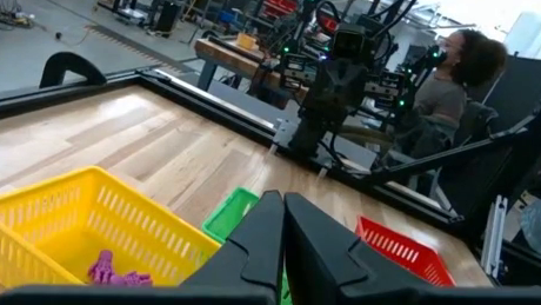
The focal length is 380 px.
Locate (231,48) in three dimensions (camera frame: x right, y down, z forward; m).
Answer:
(-0.201, -0.522, 1.904)

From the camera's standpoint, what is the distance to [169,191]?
1.512 ft

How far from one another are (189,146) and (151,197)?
0.602 ft

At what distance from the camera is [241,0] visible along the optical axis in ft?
15.434

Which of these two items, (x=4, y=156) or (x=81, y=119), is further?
(x=81, y=119)

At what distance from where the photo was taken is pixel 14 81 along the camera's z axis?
2.543 m

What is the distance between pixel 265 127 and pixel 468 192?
1.488 feet

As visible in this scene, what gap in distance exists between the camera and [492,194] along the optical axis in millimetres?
735

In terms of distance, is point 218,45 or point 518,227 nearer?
point 218,45

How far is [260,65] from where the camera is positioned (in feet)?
5.899

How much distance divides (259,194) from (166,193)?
0.155 m

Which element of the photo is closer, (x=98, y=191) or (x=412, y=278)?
(x=412, y=278)

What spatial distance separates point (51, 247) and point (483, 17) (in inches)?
206.78

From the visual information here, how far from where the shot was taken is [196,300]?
35 millimetres

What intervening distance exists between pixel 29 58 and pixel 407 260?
11.304 feet

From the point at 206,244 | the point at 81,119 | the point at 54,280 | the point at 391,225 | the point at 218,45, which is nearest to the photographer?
the point at 54,280

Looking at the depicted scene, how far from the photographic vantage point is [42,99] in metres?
0.501

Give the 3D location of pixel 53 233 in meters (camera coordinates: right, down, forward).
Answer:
(-0.178, 0.067, 0.303)

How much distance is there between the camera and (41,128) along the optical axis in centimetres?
45.6

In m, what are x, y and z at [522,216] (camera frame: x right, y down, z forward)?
(1.864, 0.469, 2.899)

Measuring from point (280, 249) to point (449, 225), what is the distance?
0.786 metres

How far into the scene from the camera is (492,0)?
14.588 feet

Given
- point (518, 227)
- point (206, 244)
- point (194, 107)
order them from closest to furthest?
point (206, 244), point (194, 107), point (518, 227)
